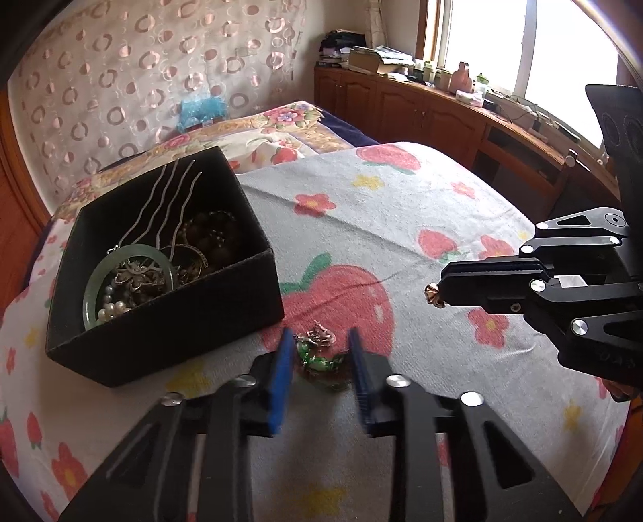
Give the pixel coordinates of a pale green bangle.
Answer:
(94,289)

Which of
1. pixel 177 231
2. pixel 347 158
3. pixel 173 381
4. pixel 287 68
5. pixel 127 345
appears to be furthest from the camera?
pixel 287 68

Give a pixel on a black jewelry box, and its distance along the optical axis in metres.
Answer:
(168, 321), 0.088 metres

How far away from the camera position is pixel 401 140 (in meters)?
1.30

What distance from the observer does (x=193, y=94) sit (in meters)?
1.27

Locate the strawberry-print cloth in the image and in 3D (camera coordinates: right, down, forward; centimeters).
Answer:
(402, 225), at (6.5, -3.9, 19.0)

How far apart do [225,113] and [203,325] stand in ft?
6.29

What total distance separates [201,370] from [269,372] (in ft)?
0.19

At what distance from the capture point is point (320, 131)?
3.169 feet

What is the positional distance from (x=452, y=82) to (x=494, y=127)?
1.624 ft

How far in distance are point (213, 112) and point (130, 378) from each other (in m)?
1.88

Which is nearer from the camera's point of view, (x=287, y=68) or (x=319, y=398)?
(x=319, y=398)

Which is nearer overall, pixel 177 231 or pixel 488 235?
pixel 177 231

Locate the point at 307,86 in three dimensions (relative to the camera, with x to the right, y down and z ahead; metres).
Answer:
(-0.115, -1.581, 1.654)

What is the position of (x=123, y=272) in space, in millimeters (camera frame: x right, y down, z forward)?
(-125, 0, 119)

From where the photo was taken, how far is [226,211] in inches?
6.88

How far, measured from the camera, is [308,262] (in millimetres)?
163

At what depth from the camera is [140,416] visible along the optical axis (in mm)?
93

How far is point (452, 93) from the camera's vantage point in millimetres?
1033

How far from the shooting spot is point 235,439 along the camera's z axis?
0.05 metres
